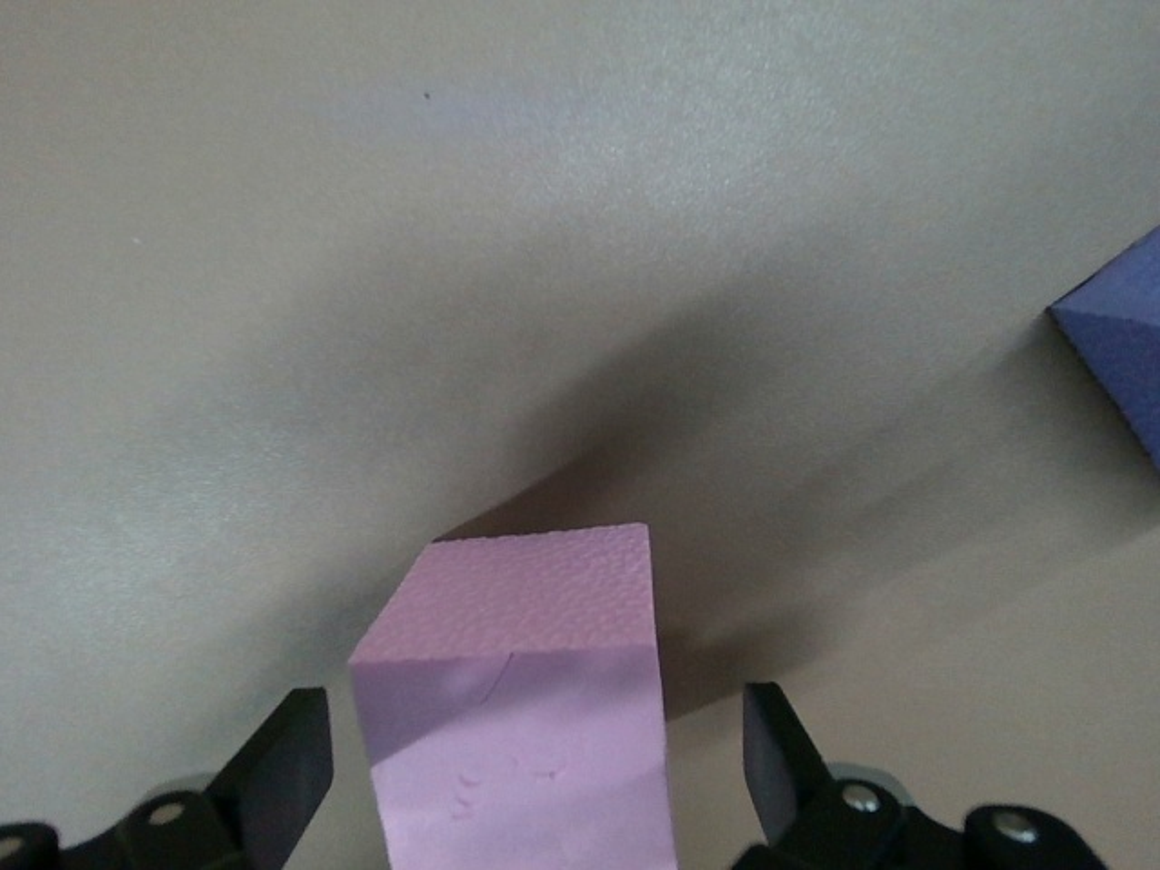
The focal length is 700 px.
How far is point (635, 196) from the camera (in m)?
0.161
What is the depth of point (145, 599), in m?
0.195
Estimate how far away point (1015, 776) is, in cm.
19.6
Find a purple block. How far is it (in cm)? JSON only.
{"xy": [1110, 316], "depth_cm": 14.1}
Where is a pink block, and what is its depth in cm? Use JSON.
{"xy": [504, 675], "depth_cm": 12.9}
